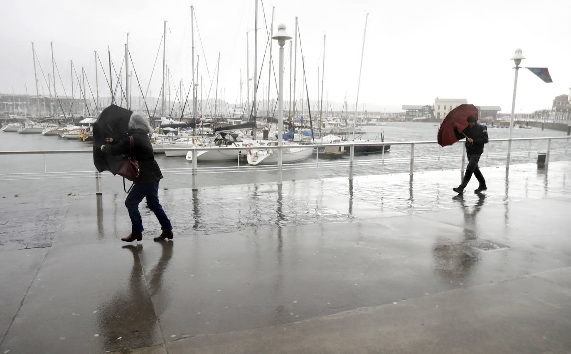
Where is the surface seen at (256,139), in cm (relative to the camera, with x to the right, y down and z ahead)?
(-258, -329, 3662)

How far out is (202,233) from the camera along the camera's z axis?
6.27 m

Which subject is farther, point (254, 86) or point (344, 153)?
point (344, 153)

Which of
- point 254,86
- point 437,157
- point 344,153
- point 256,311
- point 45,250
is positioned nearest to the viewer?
point 256,311

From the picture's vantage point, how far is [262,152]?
102 feet

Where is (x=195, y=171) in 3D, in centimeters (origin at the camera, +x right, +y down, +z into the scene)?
(-206, -12, 956)

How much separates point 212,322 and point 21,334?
4.93ft

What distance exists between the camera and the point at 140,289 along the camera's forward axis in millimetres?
4223

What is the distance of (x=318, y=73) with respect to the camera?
163ft

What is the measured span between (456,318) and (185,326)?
7.59 feet

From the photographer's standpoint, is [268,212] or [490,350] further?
[268,212]

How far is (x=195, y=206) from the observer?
8.12 meters

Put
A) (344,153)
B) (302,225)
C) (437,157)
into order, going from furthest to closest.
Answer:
(344,153) → (437,157) → (302,225)

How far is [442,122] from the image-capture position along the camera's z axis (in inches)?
363

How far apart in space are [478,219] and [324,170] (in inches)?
976

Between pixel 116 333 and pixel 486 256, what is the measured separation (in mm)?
4298

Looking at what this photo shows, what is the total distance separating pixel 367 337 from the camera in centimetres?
326

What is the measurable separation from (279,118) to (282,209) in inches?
136

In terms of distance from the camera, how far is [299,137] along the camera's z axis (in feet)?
143

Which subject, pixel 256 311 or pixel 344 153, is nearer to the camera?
pixel 256 311

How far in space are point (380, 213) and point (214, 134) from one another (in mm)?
37109

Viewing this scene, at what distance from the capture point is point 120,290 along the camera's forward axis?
13.7ft

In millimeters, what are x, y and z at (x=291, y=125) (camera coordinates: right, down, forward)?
(586, -4971, 40500)
